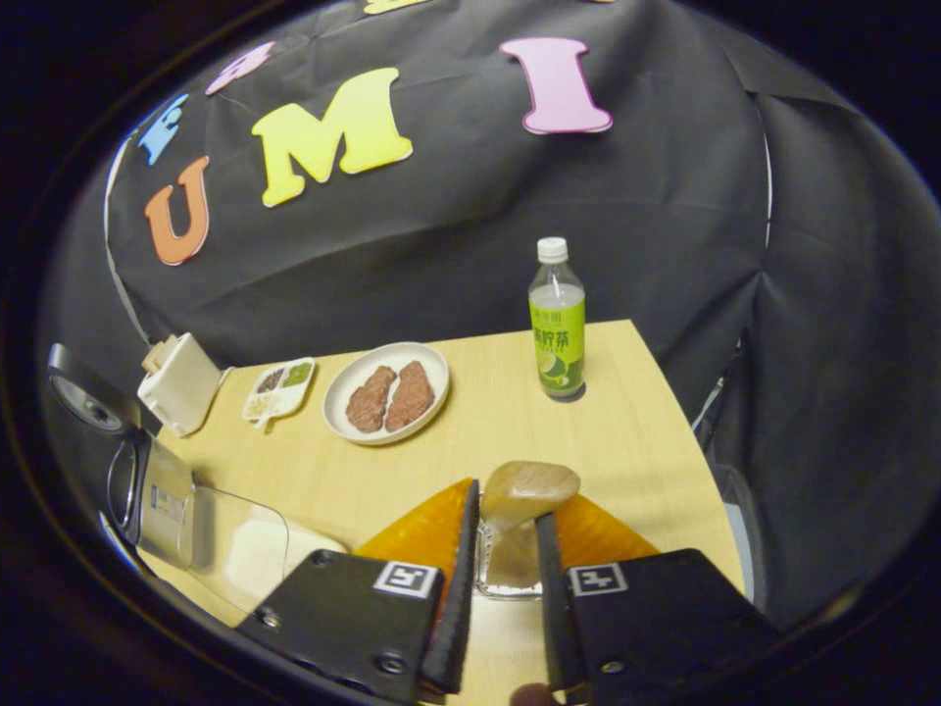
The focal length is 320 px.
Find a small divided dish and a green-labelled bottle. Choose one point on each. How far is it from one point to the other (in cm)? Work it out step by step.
Small divided dish: pixel (278, 389), depth ≈ 49.7 cm
Green-labelled bottle: pixel (558, 328), depth ≈ 32.6 cm
Gap across the image ≈ 50.6 cm
Depth gap = 49.7 - 32.6 = 17.1 cm
Straight-line distance = √(gap across the image² + depth gap²) = √(50.6² + 17.1²) = 53.4 cm
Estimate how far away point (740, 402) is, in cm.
70.5
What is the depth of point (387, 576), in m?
0.060
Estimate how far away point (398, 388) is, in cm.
45.9
